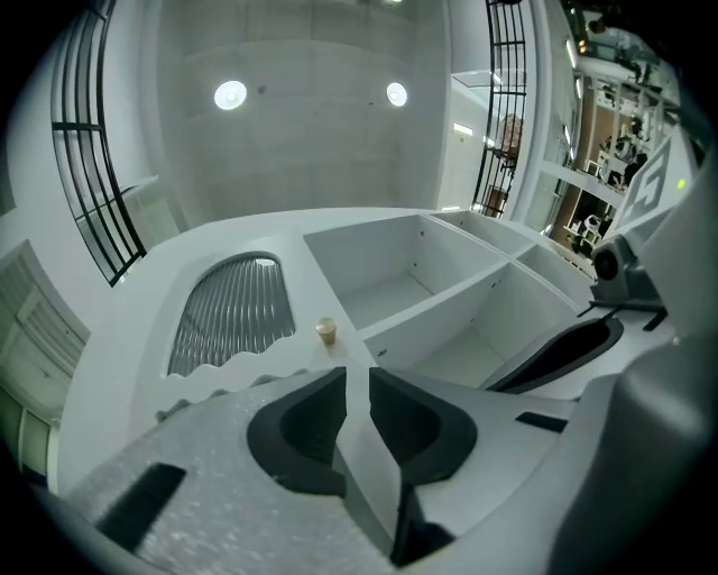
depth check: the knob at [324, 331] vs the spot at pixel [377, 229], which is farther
The spot at pixel [377, 229]
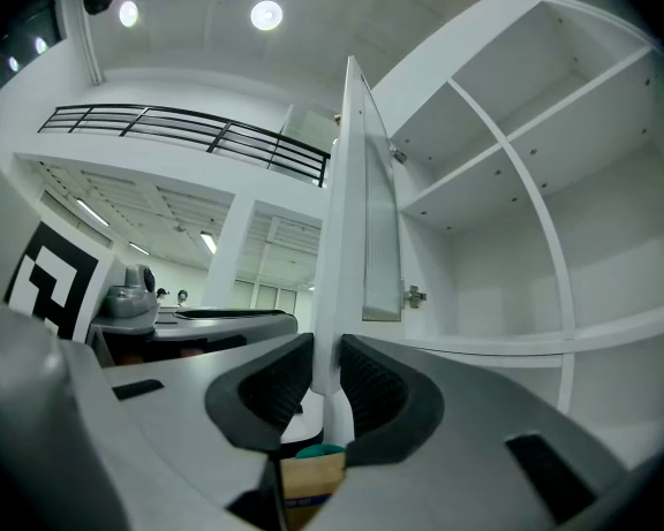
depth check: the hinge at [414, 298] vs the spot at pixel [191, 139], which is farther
The spot at pixel [191, 139]
